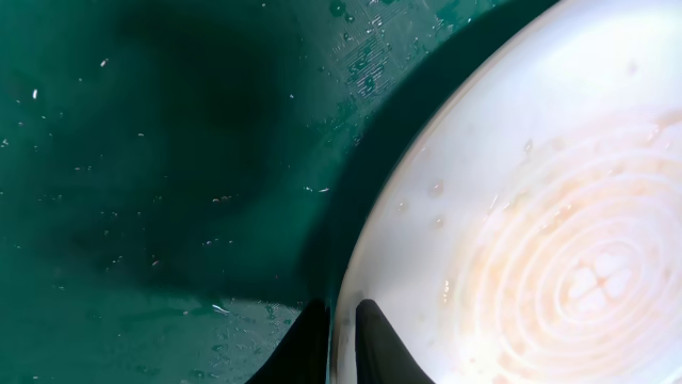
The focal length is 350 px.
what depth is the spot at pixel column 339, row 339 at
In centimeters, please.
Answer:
10.2 centimeters
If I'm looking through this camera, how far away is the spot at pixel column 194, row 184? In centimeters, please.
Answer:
8.4 centimeters
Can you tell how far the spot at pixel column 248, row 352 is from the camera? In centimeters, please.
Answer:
10.3 centimeters
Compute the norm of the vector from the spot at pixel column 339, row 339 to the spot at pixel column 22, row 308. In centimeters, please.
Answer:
8.2 centimeters
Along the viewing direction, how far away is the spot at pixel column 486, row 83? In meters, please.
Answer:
0.086 meters
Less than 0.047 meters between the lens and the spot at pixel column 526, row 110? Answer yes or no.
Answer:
No
